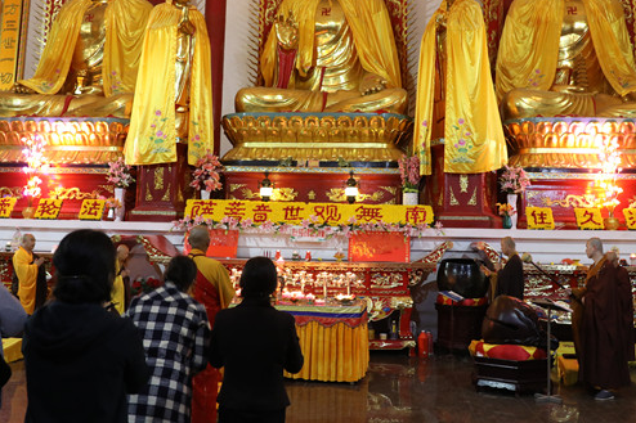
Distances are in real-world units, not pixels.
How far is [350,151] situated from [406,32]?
239cm

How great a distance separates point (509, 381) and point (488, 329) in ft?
1.28

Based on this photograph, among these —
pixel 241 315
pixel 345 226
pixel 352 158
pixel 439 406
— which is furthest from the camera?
pixel 352 158

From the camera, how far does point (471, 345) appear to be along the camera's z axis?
5672mm

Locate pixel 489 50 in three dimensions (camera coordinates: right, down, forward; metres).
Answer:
(2.39, -2.24, 9.67)

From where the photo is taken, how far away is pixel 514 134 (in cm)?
839

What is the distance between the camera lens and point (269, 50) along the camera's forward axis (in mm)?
9449

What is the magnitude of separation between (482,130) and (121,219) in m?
4.17

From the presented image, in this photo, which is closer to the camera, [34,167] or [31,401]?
[31,401]

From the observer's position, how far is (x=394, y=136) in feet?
28.2

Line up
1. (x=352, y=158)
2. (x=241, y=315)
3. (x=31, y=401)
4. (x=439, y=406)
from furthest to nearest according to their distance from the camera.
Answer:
(x=352, y=158)
(x=439, y=406)
(x=241, y=315)
(x=31, y=401)

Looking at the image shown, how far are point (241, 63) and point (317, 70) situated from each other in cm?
129

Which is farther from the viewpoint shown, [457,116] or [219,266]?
[457,116]

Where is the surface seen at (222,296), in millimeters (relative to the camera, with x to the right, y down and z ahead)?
(-518, 456, 3858)

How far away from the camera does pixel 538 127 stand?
27.0 ft

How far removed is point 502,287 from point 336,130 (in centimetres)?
312

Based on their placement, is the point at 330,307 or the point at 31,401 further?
the point at 330,307

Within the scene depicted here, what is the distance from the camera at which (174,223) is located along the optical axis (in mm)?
7572

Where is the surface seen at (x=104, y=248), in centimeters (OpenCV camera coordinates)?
(-60, 10, 200)

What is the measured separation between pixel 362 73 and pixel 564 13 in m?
2.78

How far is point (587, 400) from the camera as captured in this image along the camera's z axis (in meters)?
5.09

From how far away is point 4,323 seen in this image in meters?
2.92

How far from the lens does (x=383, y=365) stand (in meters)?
6.10
